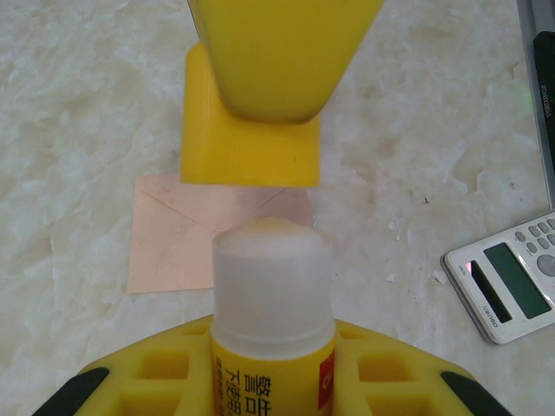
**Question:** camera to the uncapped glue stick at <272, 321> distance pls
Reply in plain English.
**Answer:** The picture puts the uncapped glue stick at <272, 321> at a depth of 0.060 m.

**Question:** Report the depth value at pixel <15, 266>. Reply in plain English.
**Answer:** Pixel <15, 266> sits 0.294 m from the camera.

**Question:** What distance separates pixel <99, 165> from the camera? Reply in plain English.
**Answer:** From the viewpoint of this photo, pixel <99, 165> is 0.334 m away.

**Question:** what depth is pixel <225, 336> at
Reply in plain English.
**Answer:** In this image, the depth of pixel <225, 336> is roughly 0.064 m.

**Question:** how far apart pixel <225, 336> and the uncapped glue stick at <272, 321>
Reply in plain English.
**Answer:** The uncapped glue stick at <272, 321> lies at a distance from pixel <225, 336> of about 0.010 m.

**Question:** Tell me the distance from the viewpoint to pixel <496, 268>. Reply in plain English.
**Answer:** The estimated depth of pixel <496, 268> from the camera is 0.275 m.

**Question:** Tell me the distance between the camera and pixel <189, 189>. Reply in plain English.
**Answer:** Relative to the camera, pixel <189, 189> sits at a depth of 0.321 m.

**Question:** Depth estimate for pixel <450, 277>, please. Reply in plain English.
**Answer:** The estimated depth of pixel <450, 277> from the camera is 0.285 m.

